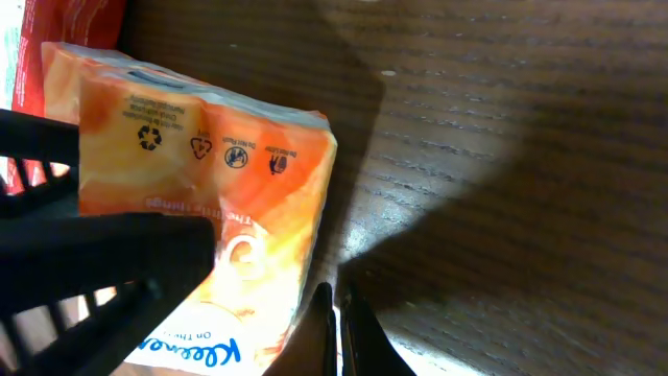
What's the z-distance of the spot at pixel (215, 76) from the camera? 4.2 inches
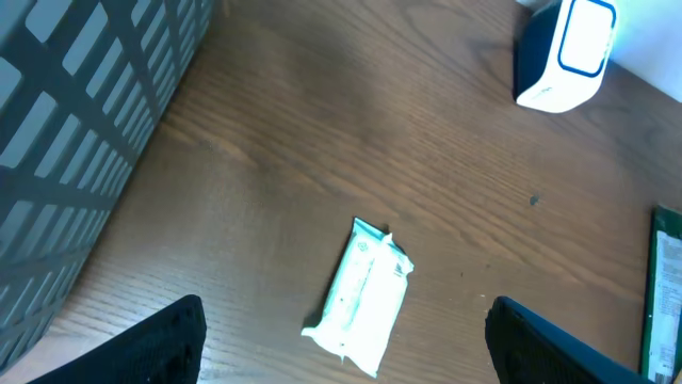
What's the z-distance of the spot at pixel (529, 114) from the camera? 18.3 inches
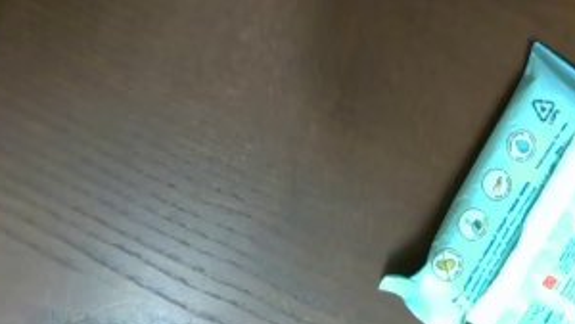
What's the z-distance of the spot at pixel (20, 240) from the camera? 10.7 inches
